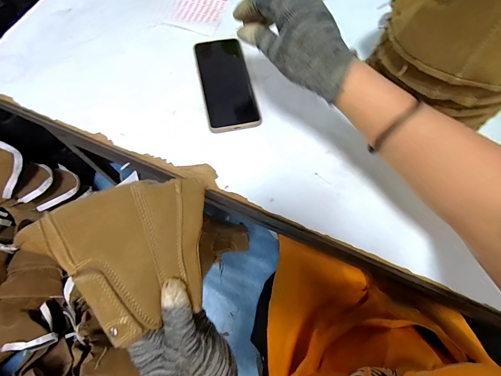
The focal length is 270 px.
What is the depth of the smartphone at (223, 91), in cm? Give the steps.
Opposite edges: (219, 39), (238, 129)
Real span across the line of sight ~ 13.8 cm
Span in the image = sqrt((238 - 219)**2 + (129 - 39)**2) = 92 px
Depth = focal length * real span / span in the image = 270 * 13.8 / 92 = 40.5 cm
